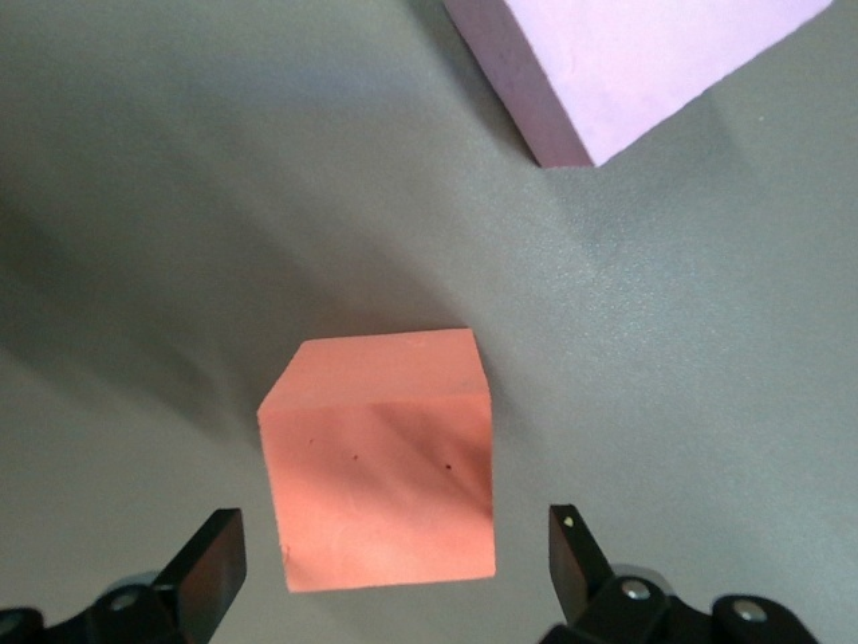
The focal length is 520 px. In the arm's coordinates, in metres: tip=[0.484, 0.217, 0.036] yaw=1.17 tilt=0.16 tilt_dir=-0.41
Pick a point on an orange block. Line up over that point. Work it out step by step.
Orange block: at (382, 460)
Spot straight below the gripper: (398, 513)
Error right in the picture ≈ -0.003 m
Error up in the picture ≈ 0.027 m
Picture right, in the arm's axes = (cos(yaw), sin(yaw)) = (cos(1.17), sin(1.17)) = (0.390, 0.921)
Picture up, in the arm's axes = (-sin(yaw), cos(yaw)) = (-0.921, 0.390)
Move = error right · picture right + error up · picture up = -0.003 · (0.390, 0.921) + 0.027 · (-0.921, 0.390) = (-0.026, 0.008) m
Goal = tip + move = (0.484, 0.217) + (-0.026, 0.008) = (0.458, 0.225) m
Distance to move = √((-0.026)² + 0.008²) = 0.027 m
Lined up to begin with (within 0.02 m)? 0.027 ≥ 0.02, so no
